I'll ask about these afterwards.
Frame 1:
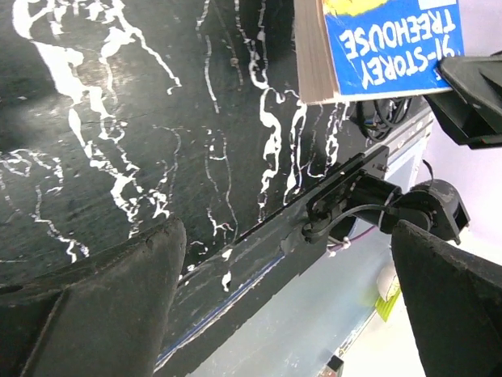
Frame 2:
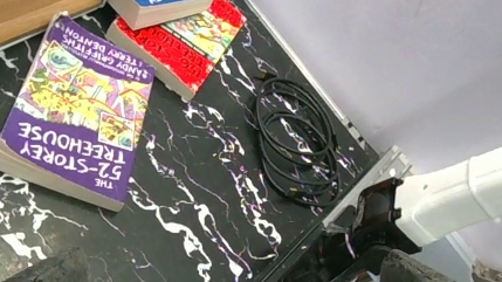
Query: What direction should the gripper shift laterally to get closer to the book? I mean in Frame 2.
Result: left
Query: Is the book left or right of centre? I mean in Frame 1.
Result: right
